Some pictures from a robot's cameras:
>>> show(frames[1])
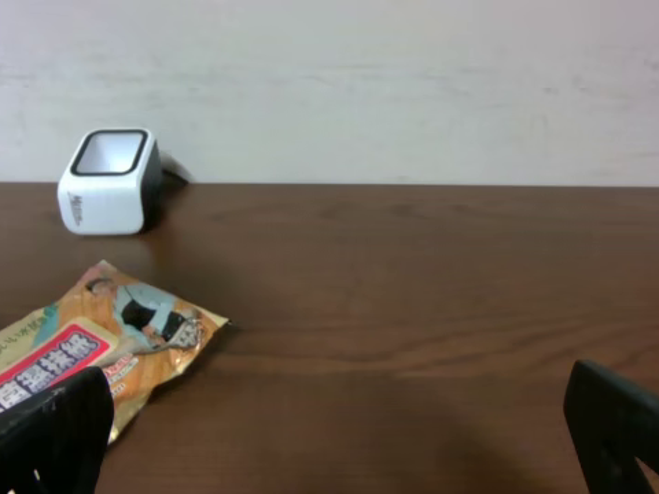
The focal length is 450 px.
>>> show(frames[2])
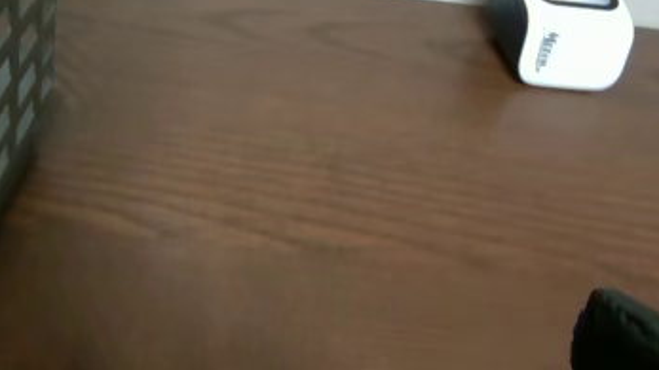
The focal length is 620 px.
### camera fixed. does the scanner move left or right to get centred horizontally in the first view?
Right.

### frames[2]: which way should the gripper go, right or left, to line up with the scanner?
Right.

